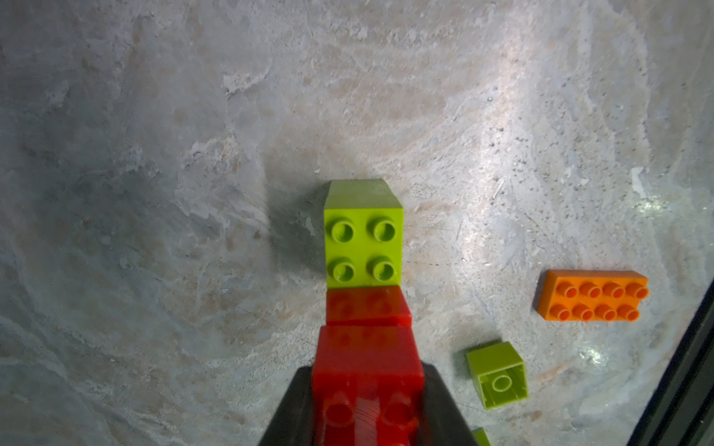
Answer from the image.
- far object pixel (207, 390) vs the joined green brick at (363, 244): pixel (207, 390)
- viewer distance to the held red brick at (369, 354): 8.4 cm
- pixel (577, 302) camera depth: 18.3 cm
- estimated depth of pixel (344, 162): 15.7 cm
- camera depth of pixel (349, 169): 15.8 cm
